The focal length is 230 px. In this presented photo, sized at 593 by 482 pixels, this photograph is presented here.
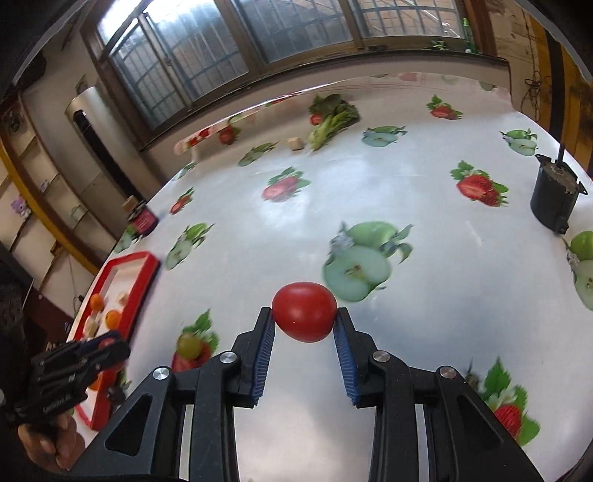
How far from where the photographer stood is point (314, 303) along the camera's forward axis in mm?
106

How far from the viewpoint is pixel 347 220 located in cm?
23.6

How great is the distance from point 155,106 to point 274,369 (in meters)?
2.365

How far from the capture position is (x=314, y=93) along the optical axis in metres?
0.414

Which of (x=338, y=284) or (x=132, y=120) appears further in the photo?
(x=132, y=120)

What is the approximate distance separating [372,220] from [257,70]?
4.590 feet

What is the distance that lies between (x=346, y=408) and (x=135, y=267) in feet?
1.356

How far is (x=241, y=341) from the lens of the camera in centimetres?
8.6

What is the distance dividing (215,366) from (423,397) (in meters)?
0.071

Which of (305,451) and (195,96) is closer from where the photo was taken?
(305,451)

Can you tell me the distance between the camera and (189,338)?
7.25 inches

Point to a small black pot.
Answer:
[555,196]

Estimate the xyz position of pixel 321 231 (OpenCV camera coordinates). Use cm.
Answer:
(2.0, -2.5, 23.8)

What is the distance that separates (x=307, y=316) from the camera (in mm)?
104

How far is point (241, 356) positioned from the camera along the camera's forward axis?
7.6cm

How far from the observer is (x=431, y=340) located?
13.6cm

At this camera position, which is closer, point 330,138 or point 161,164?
point 330,138

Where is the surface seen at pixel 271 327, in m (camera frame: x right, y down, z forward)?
(-0.015, 0.035, 0.106)
